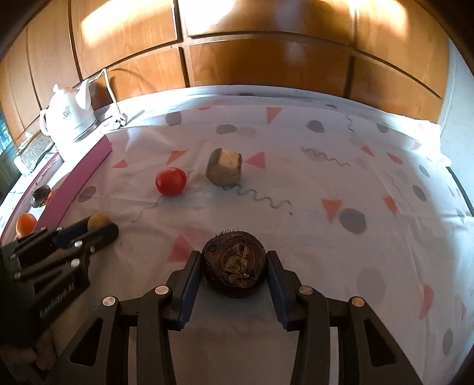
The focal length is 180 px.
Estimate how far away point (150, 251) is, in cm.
13.2
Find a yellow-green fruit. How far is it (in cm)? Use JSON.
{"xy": [99, 219], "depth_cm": 13.4}
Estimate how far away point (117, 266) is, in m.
0.122
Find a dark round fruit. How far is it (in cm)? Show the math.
Location: (234, 257)
Opposite edges: (202, 265), (266, 264)
Apparent size = sqrt((266 - 202)**2 + (265 - 264)**2) = 64 px
Physical size ~ 3.9 cm
Depth = focal length * physical size / apparent size = 180 * 3.9 / 64 = 11.0 cm
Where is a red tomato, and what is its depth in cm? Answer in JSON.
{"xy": [170, 182], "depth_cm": 16.1}
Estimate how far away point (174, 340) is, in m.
0.088
